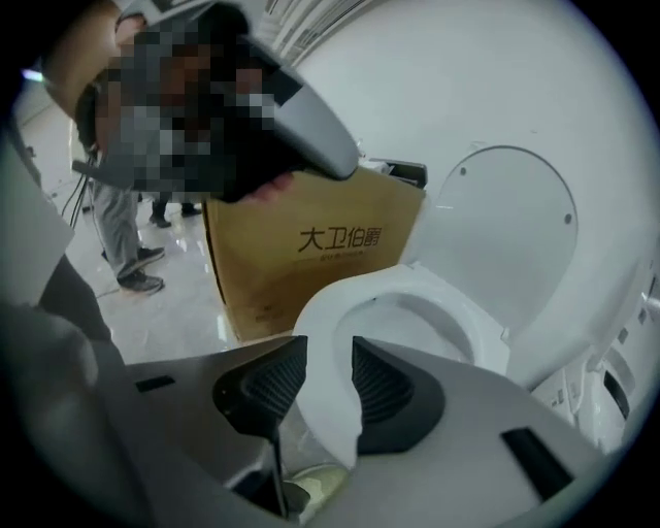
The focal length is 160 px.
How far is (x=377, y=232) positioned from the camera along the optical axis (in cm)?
59.3

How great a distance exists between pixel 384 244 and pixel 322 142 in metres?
0.634

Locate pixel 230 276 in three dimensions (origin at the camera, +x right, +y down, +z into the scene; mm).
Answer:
(-264, 38, 370)

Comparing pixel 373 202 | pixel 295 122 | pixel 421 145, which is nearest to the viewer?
pixel 295 122

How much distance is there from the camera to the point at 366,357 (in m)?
0.081

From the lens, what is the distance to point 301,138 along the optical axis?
0.068 metres

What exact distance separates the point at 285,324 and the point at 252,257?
331 millimetres

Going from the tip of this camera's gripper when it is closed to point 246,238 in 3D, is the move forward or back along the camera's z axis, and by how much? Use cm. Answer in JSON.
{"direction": "forward", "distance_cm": 24.0}

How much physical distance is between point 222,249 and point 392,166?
0.709 meters

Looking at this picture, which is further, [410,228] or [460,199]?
[410,228]

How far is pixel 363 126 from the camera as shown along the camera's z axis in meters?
0.867

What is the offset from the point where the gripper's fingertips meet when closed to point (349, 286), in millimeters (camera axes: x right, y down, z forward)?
(45, -5, 207)

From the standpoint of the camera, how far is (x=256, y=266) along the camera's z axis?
39.7 centimetres

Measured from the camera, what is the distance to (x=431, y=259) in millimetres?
390

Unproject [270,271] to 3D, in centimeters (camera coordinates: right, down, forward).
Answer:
(-17.1, 2.6, 43.0)

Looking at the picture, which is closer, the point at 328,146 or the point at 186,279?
the point at 328,146

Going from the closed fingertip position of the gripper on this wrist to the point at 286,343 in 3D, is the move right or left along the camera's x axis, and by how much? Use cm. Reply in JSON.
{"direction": "left", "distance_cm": 2.0}

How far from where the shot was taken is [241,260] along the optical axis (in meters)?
0.366

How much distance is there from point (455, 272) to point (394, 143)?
79.8cm

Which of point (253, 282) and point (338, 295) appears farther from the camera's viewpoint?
point (253, 282)

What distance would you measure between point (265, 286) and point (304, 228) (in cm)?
20.8

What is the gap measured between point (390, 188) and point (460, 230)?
282mm

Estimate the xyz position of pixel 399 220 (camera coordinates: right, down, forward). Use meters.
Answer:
(0.300, -0.184, 0.633)

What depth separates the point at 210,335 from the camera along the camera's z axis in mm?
509

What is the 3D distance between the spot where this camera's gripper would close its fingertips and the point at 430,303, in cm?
33.5

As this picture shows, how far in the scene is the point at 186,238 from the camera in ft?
3.283

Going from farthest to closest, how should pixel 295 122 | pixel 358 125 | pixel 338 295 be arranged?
pixel 358 125 > pixel 338 295 > pixel 295 122
